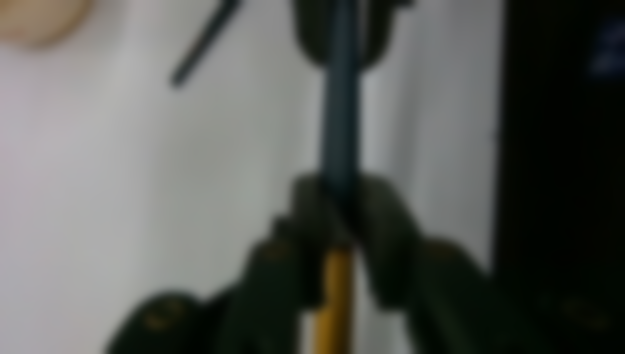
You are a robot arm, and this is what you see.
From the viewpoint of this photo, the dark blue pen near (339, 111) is 9.0 cm away.
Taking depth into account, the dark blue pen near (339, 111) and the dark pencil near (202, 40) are 13.7 cm apart.
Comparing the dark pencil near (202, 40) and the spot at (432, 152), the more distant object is the dark pencil near (202, 40).
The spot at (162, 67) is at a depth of 19.7 cm.
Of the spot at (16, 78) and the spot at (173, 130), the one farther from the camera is the spot at (16, 78).
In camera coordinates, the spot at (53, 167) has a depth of 20.3 cm.
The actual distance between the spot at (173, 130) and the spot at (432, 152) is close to 14.6 cm.
